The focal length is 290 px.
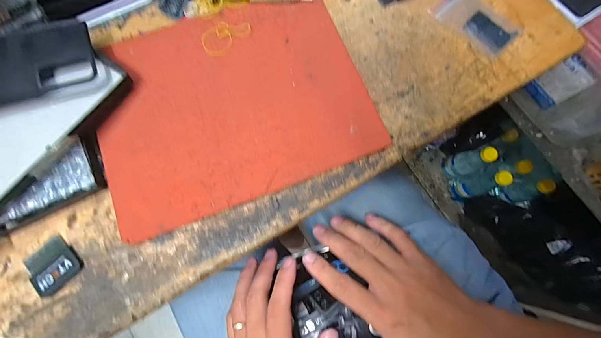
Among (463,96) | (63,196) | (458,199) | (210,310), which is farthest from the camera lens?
(458,199)

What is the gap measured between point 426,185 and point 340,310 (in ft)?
2.12

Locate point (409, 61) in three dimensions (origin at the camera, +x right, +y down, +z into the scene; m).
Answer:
(0.107, -0.106, 0.290)

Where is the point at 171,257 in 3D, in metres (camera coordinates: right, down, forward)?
(-0.110, 0.075, 0.251)

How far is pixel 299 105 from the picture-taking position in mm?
275

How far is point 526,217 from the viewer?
70.9 centimetres

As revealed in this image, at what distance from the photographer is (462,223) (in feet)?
2.65

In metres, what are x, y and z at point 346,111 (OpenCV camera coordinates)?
(0.043, -0.053, 0.274)

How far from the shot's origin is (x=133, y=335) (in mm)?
847

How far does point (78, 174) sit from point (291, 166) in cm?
18.0

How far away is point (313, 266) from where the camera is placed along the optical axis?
0.28m

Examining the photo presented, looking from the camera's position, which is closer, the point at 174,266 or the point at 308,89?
the point at 174,266

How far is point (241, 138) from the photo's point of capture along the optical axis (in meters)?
0.27

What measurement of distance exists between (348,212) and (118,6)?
1.074 feet

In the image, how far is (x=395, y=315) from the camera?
24.8cm

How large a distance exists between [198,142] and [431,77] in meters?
0.23

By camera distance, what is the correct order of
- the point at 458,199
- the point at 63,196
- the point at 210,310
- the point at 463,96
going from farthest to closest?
the point at 458,199, the point at 210,310, the point at 463,96, the point at 63,196

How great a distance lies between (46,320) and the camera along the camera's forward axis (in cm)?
24.2

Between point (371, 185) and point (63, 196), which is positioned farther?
point (371, 185)

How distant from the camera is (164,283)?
24.7 cm

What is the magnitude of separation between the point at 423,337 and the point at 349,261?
0.269 ft

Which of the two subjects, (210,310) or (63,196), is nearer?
(63,196)

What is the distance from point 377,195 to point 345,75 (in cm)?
15.3
